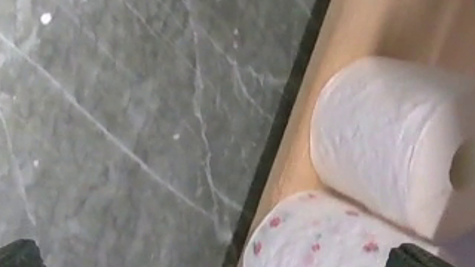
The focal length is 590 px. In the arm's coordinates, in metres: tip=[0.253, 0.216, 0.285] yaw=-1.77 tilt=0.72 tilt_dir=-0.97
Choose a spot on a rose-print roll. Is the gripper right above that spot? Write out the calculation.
Rose-print roll: pixel (316, 254)
Going straight down, the gripper lands at: (5, 65)
Gap right in the picture ≈ 0.159 m
Gap up in the picture ≈ -0.121 m
Picture right, in the arm's axes = (cos(yaw), sin(yaw)) = (cos(-1.77), sin(-1.77)) = (-0.198, -0.980)
Picture up, in the arm's axes = (-sin(yaw), cos(yaw)) = (0.980, -0.198)
Move = gap right * picture right + gap up * picture up = 0.159 * (-0.198, -0.980) + (-0.121) * (0.980, -0.198) = (-0.150, -0.132) m
Target = tip + move = (0.253, 0.216) + (-0.150, -0.132) = (0.103, 0.084) m
Distance to move = sqrt((-0.150)^2 + (-0.132)^2) = 0.200 m
Lined up (within 0.02 m)? 0.200 >= 0.02, so no
